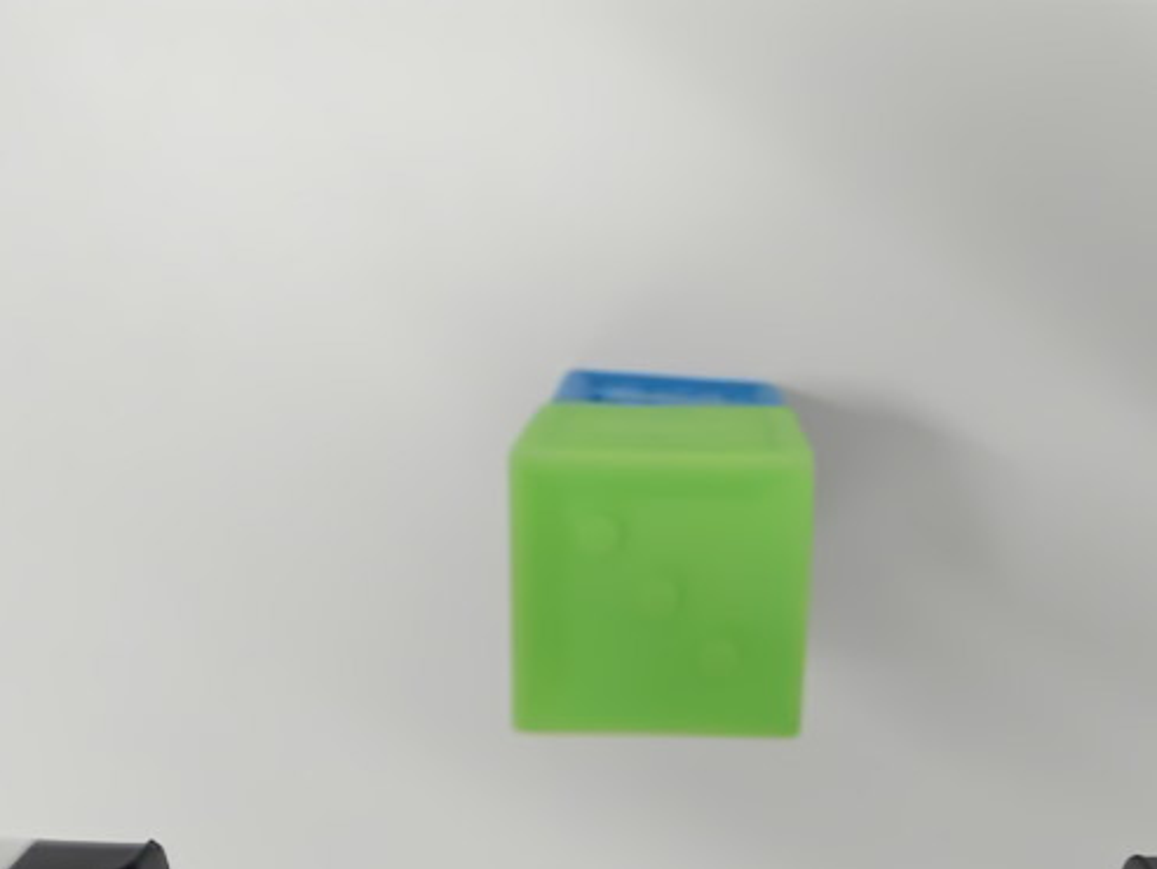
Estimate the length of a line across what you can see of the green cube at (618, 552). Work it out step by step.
Real size ≈ 5.2 cm
Edge pixels: (513, 550), (808, 557)
Apparent size = √((808 − 513)² + (557 − 550)²) = 295 px
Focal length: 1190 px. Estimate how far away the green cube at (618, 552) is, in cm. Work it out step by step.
Depth = focal length × real size / apparent size = 1190 × 5.2 / 295 = 21.0 cm
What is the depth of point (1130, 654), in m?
0.323
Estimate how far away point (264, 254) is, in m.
0.297
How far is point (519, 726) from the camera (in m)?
0.216
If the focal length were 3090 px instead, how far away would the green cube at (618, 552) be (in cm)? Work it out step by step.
Depth = focal length × real size / apparent size = 3090 × 5.2 / 295 = 54.5 cm
